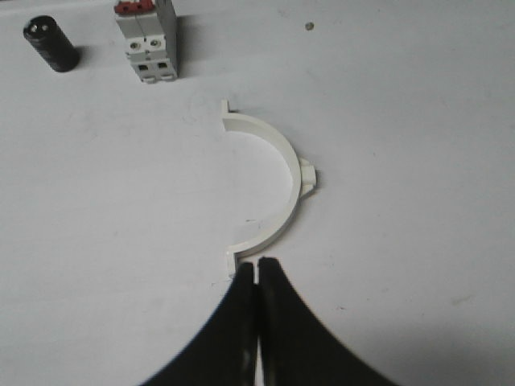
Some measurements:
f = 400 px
If a marble started at the breaker and rolled straight toward the right edge of the photo, would it cross the photo's centre line?
A. yes B. no
A
To avoid crossing, the arm entering from the image's left edge should take which object, the breaker or the black cylinder near (43, 34)?
A. the black cylinder B. the breaker
A
